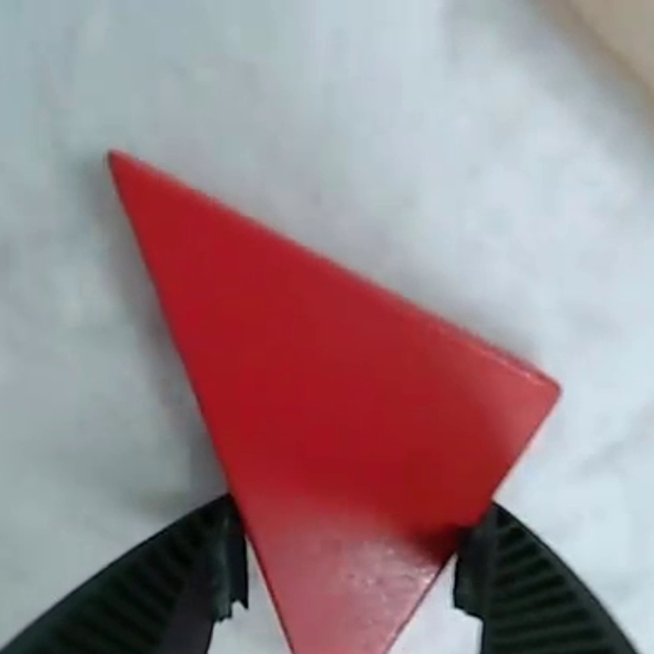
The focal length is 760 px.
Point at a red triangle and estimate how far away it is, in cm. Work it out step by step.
Location: (370, 426)
Opposite edges: (215, 444), (482, 343)
Span in pixels = sqrt((482 - 215)^2 + (444 - 343)^2) = 285 px
Physical span: about 4.4 cm
Distance = focal length * physical span / span in pixels = 760 * 4.4 / 285 = 11.7 cm
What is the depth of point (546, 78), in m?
0.107
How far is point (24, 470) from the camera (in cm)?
13.1
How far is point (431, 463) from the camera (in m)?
0.119
